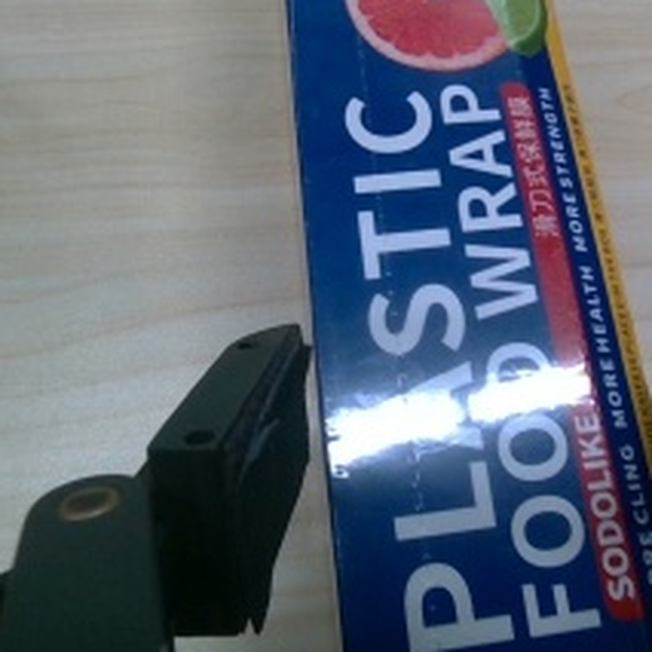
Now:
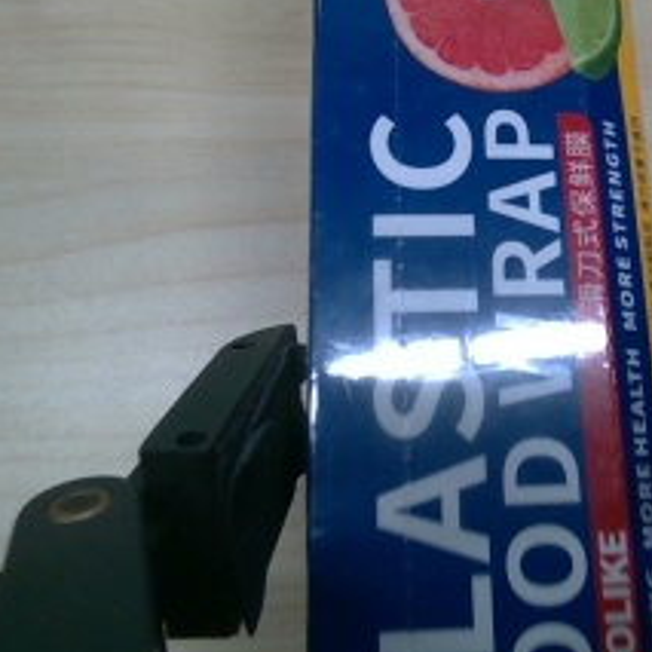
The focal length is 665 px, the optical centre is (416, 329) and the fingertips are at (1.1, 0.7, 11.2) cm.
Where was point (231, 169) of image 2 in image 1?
[224, 257]
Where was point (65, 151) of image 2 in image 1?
[70, 249]
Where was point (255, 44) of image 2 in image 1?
[243, 141]
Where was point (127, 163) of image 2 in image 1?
[127, 257]
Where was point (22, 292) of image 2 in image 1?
[32, 383]
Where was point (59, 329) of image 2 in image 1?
[67, 416]
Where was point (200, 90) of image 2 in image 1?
[193, 185]
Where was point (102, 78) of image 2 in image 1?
[103, 180]
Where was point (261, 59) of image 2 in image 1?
[249, 154]
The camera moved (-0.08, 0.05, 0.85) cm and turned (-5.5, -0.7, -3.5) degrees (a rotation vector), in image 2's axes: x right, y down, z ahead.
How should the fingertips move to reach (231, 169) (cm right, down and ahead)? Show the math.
In image 1: (224, 257)
Lens distortion: small
Corrected for the turn = (224, 257) rotated by (5.5, 0.7, 3.5) degrees = (237, 180)
Parallax in y = 180 − 169 = 11 px
Pixels from centre = 180 − 329 = -149 px
Depth = (focal length × move down − pixels from centre × move ahead) / parallax = (665 × 0.05 − (-149) × 0.85) / 11 = (33.25 − (-126.65)) / 11 = 159.9 / 11 = 14.5 cm
Right of the camera = (x − centre x) × depth / focal length = (231 − 416) × 14.5 / 665 = -4.0 cm
Down from the camera = (y − centre y) × depth / focal length = (169 − 329) × 14.5 / 665 = -3.5 cm
Offset = (right, down, depth) − fingertips = (-4.0, -3.5, 14.5) − (1.1, 0.7, 11.2) = (-5.1, -4.2, 3.3) cm
Would the fingertips close on that exact spot? no
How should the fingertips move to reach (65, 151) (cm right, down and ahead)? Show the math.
In image 1: (70, 249)
Lens distortion: small
Corrected for the turn = (70, 249) rotated by (5.5, 0.7, 3.5) degrees = (82, 163)
Parallax in x = 82 − 65 = 17 px
Pixels from centre = 82 − 416 = -334 px
Depth = (focal length × move right − pixels from centre × move ahead) / parallax = (665 × (-0.08) − (-334) × 0.85) / 17 = (-53.2 − (-283.9)) / 17 = 230.7 / 17 = 13.6 cm
Right of the camera = (x − centre x) × depth / focal length = (65 − 416) × 13.6 / 665 = -7.2 cm
Down from the camera = (y − centre y) × depth / focal length = (151 − 329) × 13.6 / 665 = -3.6 cm
Offset = (right, down, depth) − fingertips = (-7.2, -3.6, 13.6) − (1.1, 0.7, 11.2) = (-8.3, -4.3, 2.4) cm
Would the fingertips close on that exact spot? no
